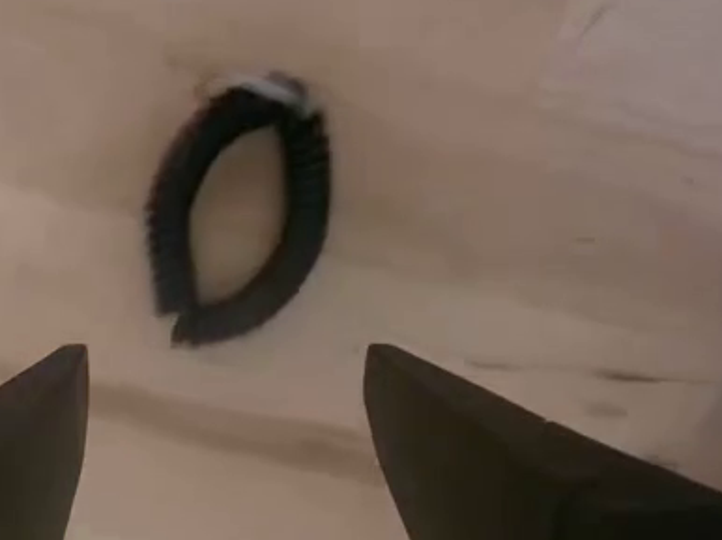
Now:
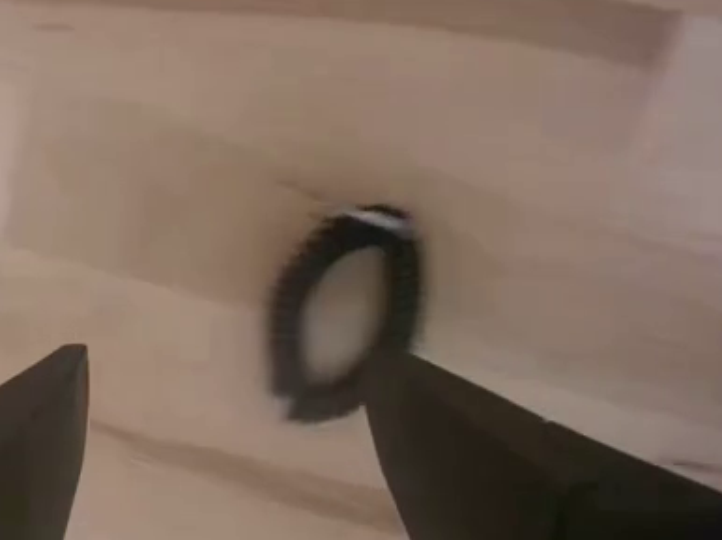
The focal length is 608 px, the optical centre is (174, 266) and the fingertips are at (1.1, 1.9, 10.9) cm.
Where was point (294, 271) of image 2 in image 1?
[179, 164]
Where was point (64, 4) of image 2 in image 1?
out of view
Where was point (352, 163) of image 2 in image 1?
[240, 27]
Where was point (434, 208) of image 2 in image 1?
[336, 79]
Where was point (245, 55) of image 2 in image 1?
out of view
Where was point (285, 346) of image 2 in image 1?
[172, 257]
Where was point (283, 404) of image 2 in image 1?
[169, 325]
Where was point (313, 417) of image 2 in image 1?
[204, 340]
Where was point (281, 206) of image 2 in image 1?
[159, 84]
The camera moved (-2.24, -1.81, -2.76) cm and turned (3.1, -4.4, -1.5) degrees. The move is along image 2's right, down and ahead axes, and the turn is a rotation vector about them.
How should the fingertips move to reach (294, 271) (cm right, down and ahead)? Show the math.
Same point in image 1: (179, 164)
Lens distortion: small
Without the rotation = (179, 164) rotated by (-3.1, 4.4, 1.5) degrees = (228, 198)
Shift in y = 198 - 271 = -73 px
Pixels from centre = 198 - 266 = -68 px
Depth = (focal length * move down - pixels from centre * move ahead) / shift = (608 * (-1.81) - (-68) * (-2.76)) / (-73) = (-1100.48 - 187.68) / (-73) = -1288.16 / (-73) = 17.6 cm
Right of the camera = (x - centre x) * depth / focal length = (294 - 174) * 17.6 / 608 = 3.5 cm
Down from the camera = (y - centre y) * depth / focal length = (271 - 266) * 17.6 / 608 = 0.1 cm
Offset = (right, down, depth) - fingertips = (3.5, 0.1, 17.6) - (1.1, 1.9, 10.9) = (2.4, -1.8, 6.7) cm
Would the fingertips close on that exact spot? no
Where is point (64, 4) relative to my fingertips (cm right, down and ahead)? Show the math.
Same point in image 1: out of view, so can't triangulate
Estimated depth: about 17.0 cm
Right of the camera = (x - centre x) * depth / focal length = (64 - 174) * 17.0 / 608 = -3.1 cm
Down from the camera = (y - centre y) * depth / focal length = (4 - 266) * 17.0 / 608 = -7.3 cm
Offset = (right, down, depth) - fingertips = (-3.1, -7.3, 17.0) - (1.1, 1.9, 10.9) = (-4.2, -9.2, 6.1) cm
Would the fingertips close on that exact spot? no
